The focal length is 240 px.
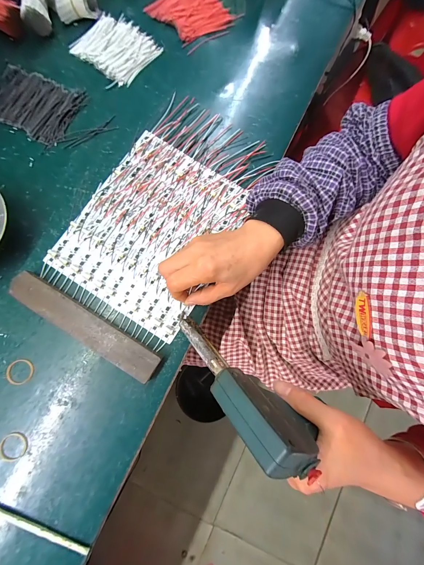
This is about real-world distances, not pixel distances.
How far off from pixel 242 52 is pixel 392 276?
1.352 feet

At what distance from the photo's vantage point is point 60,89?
0.35 meters

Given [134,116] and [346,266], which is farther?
[134,116]

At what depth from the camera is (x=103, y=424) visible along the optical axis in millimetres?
282

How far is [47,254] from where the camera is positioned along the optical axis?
1.017 ft

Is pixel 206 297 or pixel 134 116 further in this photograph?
pixel 134 116

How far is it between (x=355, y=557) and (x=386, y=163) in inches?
55.95

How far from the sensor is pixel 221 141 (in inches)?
13.87

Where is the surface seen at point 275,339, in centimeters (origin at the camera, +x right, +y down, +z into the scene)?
(10.6, 9.4, 40.3)

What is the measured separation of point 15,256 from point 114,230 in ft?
0.43

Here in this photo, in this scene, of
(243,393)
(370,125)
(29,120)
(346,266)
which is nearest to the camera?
(243,393)

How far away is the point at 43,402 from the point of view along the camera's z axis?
282 mm

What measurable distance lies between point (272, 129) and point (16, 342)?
0.45 m

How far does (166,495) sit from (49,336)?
3.065 ft

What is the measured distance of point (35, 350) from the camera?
29.3cm

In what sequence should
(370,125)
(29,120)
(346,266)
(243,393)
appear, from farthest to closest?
(29,120) → (370,125) → (346,266) → (243,393)

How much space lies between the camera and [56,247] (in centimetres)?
31.5

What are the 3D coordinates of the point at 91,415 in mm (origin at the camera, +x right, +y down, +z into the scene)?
(-142, 156, 284)

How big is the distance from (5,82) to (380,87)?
0.78 metres

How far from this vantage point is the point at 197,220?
324 millimetres

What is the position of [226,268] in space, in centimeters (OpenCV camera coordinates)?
(1.5, -1.4, 24.6)

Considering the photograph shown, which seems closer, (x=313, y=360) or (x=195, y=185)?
(x=195, y=185)

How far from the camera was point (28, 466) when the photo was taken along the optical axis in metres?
0.27
